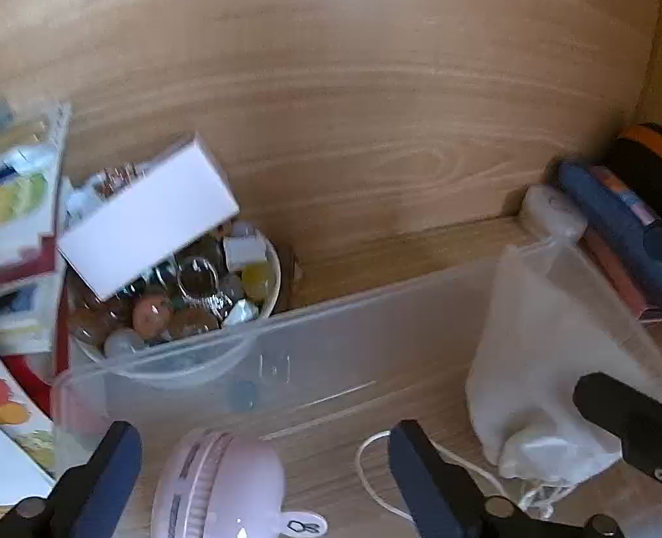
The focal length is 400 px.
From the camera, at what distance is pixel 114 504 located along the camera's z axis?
7.6 centimetres

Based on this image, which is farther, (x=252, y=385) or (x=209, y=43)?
(x=252, y=385)

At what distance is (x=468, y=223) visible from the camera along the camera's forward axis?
1.084 feet

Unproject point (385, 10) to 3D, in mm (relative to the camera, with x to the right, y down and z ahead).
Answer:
(36, -145, 189)

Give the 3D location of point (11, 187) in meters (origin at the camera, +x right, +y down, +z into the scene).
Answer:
(-0.103, -0.032, 0.099)

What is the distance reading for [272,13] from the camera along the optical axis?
0.169 metres

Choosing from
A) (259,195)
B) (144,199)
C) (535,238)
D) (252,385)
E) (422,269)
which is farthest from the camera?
(535,238)

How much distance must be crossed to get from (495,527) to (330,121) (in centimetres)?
21.4

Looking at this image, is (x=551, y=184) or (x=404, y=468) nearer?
(x=404, y=468)

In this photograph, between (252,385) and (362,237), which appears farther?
(362,237)

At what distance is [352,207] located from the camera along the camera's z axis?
273 mm

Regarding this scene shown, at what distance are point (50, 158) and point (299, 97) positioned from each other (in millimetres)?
137

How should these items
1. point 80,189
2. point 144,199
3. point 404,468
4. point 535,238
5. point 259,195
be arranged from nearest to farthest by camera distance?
1. point 404,468
2. point 144,199
3. point 80,189
4. point 259,195
5. point 535,238

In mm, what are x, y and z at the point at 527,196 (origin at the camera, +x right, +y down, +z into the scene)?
(177, -69, 323)

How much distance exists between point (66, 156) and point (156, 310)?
0.102m

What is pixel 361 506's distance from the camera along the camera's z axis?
162mm

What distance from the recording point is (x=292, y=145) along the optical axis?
0.740 feet

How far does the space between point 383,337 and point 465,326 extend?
0.058 metres

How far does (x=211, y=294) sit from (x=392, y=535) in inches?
5.49

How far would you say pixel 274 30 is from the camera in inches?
6.93

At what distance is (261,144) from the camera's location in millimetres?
217

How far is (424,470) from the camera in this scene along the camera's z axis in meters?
0.086

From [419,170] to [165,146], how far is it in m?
0.170
